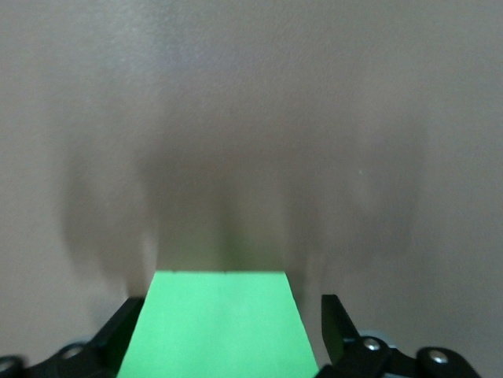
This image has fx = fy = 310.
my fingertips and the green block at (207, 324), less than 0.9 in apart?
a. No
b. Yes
a. No
